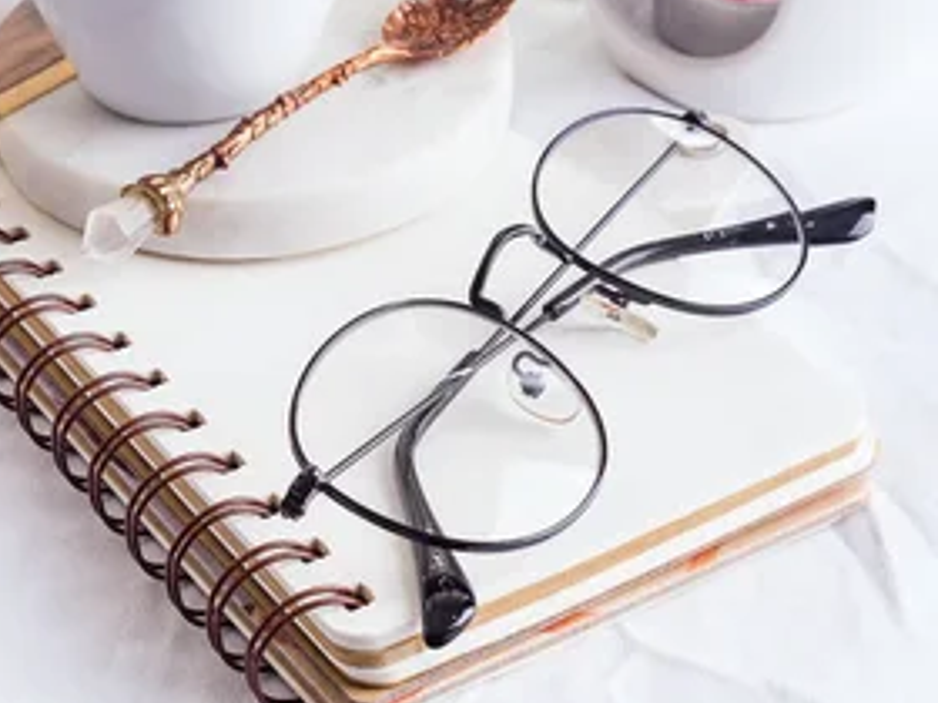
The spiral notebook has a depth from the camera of 81.7 centimeters.
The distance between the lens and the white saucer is 86.6 centimeters.
